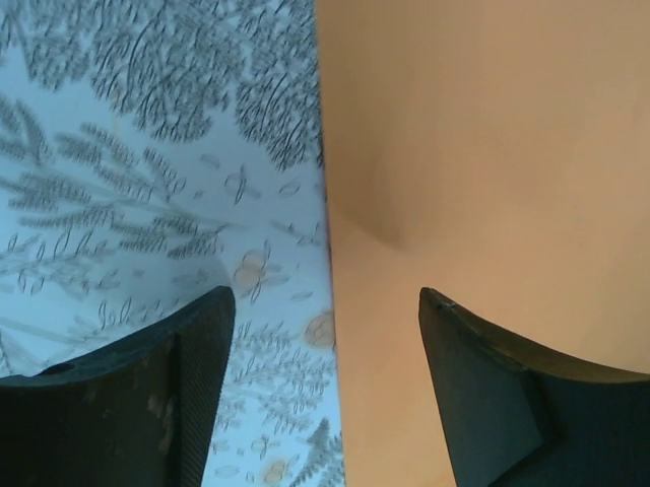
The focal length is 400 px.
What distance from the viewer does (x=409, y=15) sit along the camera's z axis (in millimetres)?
139

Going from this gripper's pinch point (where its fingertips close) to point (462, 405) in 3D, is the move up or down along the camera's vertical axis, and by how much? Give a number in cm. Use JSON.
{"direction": "down", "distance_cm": 2.2}

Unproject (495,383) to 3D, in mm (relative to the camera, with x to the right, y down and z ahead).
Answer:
(36, 29, 81)

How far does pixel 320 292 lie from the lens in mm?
166

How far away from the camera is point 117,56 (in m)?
0.115

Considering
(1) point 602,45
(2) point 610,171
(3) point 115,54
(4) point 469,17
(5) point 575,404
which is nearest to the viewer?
(5) point 575,404

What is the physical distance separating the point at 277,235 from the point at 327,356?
6.3 cm

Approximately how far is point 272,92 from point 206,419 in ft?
0.348

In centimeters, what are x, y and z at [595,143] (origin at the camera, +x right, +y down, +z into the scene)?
(13.1, -4.8, 18.8)

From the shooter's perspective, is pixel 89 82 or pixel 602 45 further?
pixel 602 45

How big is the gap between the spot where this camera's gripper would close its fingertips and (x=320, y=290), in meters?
0.016

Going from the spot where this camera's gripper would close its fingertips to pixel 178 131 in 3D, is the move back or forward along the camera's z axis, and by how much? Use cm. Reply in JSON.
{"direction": "back", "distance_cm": 2.2}

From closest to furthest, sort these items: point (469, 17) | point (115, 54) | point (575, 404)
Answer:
point (575, 404) → point (115, 54) → point (469, 17)

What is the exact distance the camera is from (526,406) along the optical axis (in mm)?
68

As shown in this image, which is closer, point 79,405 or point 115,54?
point 79,405

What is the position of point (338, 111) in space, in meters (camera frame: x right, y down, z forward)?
(0.006, -0.048, 0.142)

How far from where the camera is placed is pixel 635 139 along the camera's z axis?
0.642 feet

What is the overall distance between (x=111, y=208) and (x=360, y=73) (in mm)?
96

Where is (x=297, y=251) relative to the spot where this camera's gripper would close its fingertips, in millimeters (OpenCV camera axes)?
(-11, -16, 6)

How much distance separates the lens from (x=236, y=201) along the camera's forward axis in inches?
5.57

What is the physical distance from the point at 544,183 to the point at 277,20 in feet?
0.460

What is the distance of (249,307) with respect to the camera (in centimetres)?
15.7

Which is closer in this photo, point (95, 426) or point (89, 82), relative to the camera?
point (95, 426)

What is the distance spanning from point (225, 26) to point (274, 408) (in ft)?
0.500

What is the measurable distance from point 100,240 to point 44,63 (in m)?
0.054

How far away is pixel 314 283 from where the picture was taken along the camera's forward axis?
163 mm

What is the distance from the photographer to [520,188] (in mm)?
182
